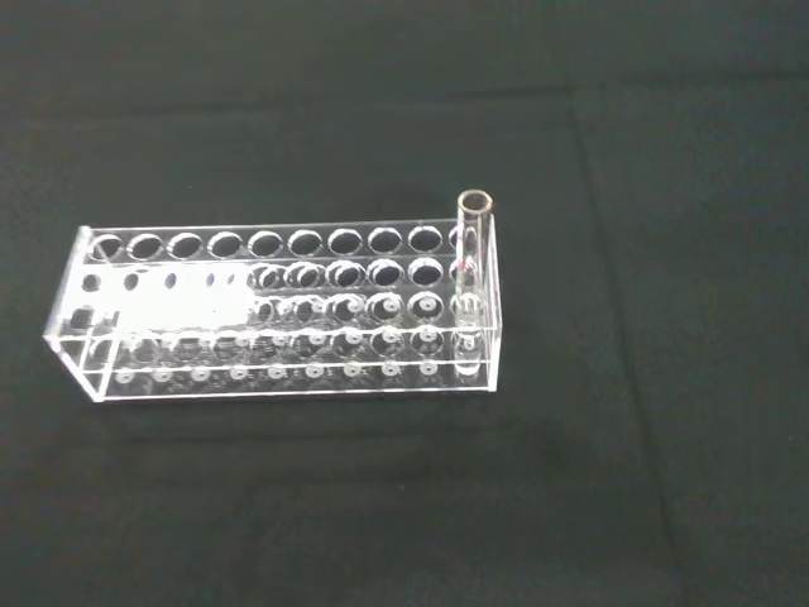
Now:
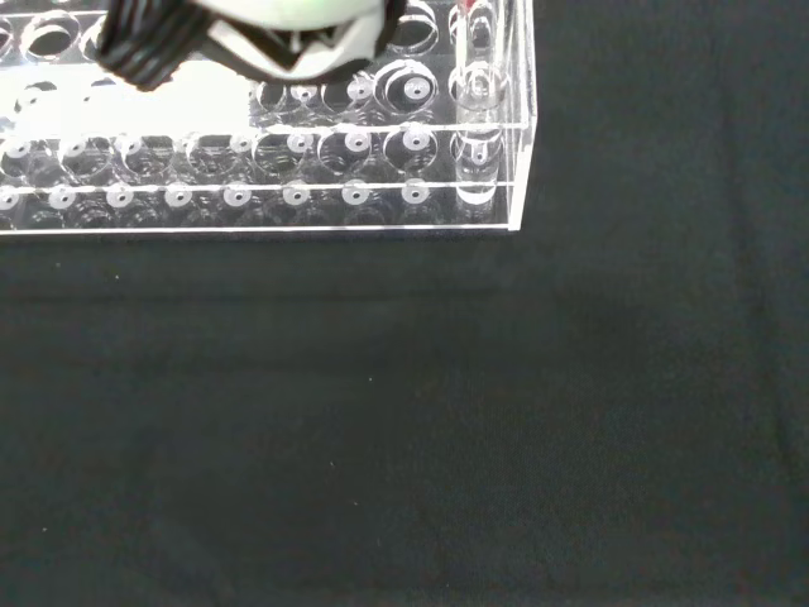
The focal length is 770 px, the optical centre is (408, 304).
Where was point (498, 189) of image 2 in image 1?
[481, 364]
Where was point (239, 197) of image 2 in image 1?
[315, 372]
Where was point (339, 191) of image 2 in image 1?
[380, 367]
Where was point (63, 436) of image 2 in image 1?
[202, 527]
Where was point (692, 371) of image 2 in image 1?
[608, 477]
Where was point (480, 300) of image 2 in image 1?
[472, 434]
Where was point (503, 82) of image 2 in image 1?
[482, 305]
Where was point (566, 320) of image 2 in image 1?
[528, 446]
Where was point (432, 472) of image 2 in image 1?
[446, 544]
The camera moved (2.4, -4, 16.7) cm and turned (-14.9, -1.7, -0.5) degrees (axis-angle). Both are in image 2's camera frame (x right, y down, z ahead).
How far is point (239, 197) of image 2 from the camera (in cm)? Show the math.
Match in image 1: (315, 372)
Lens distortion: small
With the camera's turn undone = (315, 372) rotated by (14.9, 1.7, 0.5) degrees = (338, 170)
Disparity in x = 338 − 239 = 99 px
Pixels from centre = 338 − 408 = -70 px
Depth = (focal length × move right − pixels from centre × move ahead) / disparity = (770 × 2.4 − (-70) × 16.7) / 99 = (1848 − (-1169)) / 99 = 3017 / 99 = 30.5 cm
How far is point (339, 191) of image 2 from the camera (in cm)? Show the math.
Match in image 1: (380, 367)
Lens distortion: small
With the camera's turn undone = (380, 367) rotated by (14.9, 1.7, 0.5) degrees = (403, 165)
Disparity in x = 403 − 339 = 64 px
Pixels from centre = 403 − 408 = -5 px
Depth = (focal length × move right − pixels from centre × move ahead) / disparity = (770 × 2.4 − (-5) × 16.7) / 64 = (1848 − (-83.5)) / 64 = 1931.5 / 64 = 30.2 cm
